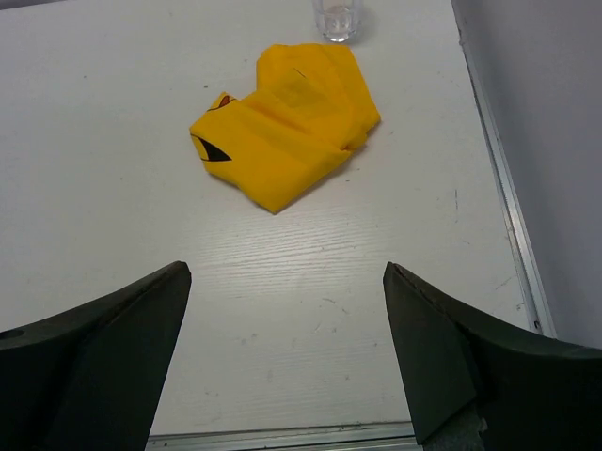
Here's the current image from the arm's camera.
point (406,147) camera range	502 mm.
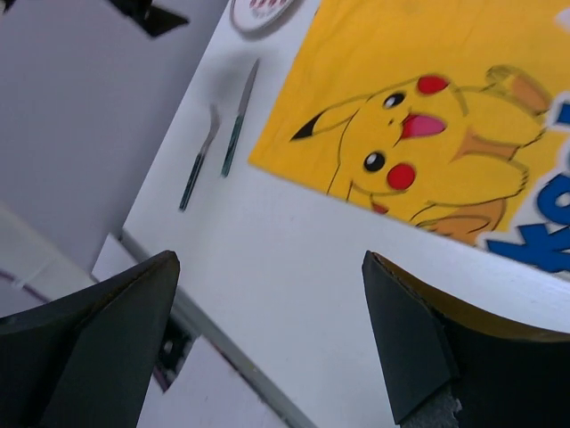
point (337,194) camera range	468 mm.
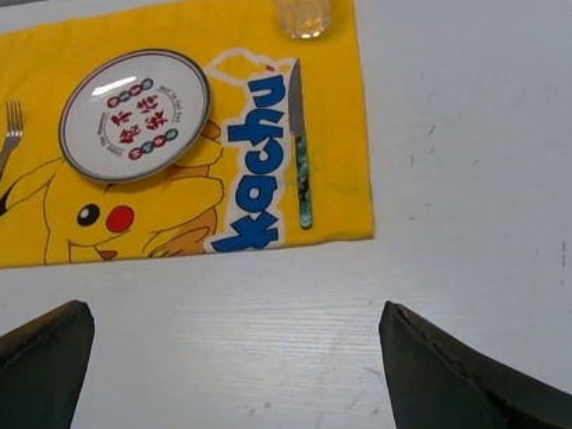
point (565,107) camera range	592 mm.
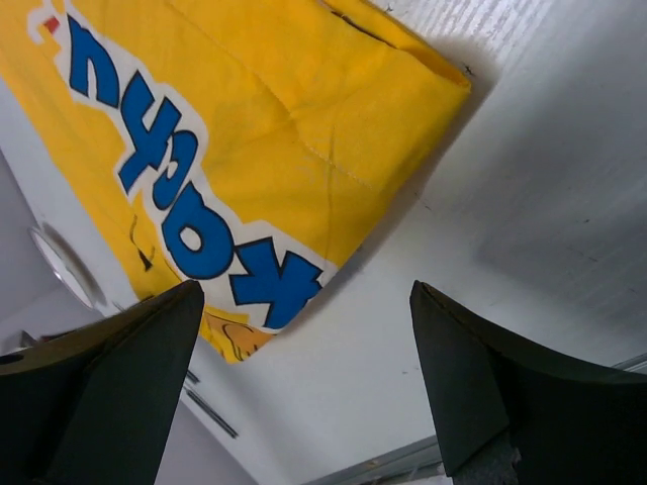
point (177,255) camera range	206 mm.
